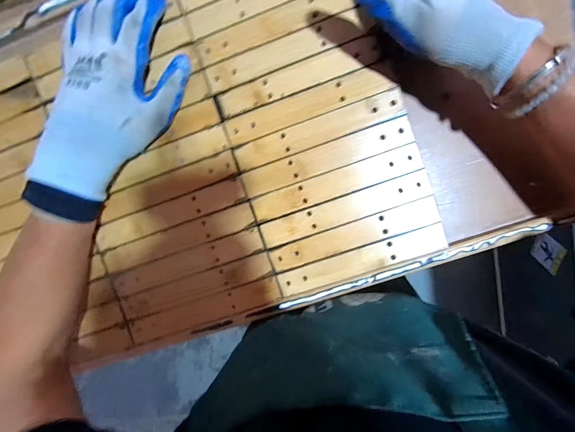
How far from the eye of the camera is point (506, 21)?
0.700 ft

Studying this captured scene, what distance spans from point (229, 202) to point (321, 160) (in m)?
0.11

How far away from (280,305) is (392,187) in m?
0.17

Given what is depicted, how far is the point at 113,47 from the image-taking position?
254 mm

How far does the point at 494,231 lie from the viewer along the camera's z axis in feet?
0.97

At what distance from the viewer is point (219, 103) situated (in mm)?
298

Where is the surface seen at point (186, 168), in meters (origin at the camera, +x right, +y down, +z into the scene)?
(-0.109, -0.051, 0.303)

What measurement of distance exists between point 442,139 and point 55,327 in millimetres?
434

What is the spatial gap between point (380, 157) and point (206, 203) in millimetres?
191

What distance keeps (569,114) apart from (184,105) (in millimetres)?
336

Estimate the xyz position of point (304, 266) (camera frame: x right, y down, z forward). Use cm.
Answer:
(1.8, 5.5, 30.8)

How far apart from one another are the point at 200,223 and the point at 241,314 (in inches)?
4.39

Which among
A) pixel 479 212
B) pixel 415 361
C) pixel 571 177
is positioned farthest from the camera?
pixel 479 212

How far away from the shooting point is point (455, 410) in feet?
0.55

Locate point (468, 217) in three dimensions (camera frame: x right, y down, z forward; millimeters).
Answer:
(195, 2, 304)

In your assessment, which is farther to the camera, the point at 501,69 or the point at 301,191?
the point at 301,191

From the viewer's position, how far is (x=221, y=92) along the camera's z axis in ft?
0.97

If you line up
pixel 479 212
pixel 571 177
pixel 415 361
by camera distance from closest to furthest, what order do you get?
pixel 415 361
pixel 571 177
pixel 479 212

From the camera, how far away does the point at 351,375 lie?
0.20 m

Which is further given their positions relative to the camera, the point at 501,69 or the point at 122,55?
the point at 122,55

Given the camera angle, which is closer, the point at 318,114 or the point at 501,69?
the point at 501,69

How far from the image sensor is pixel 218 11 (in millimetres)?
291

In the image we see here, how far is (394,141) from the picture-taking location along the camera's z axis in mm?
288
